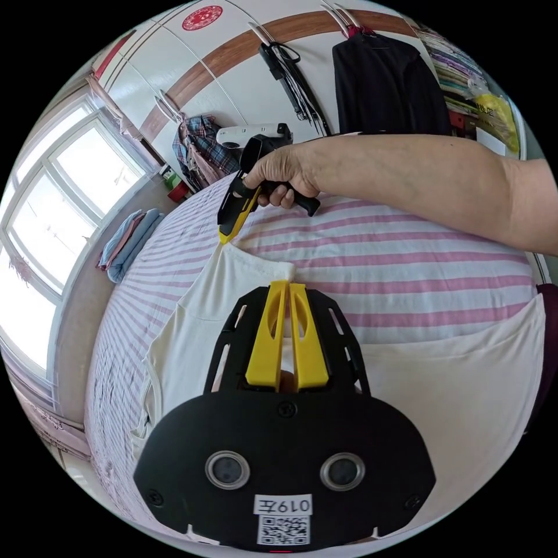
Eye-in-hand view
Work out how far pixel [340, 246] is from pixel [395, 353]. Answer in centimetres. 14 cm.
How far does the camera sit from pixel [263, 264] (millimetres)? 226 mm.
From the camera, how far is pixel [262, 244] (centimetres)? 27 cm.
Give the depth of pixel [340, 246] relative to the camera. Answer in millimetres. 198 mm.
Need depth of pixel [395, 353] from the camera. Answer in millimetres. 114 mm.
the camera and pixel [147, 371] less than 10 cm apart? No.
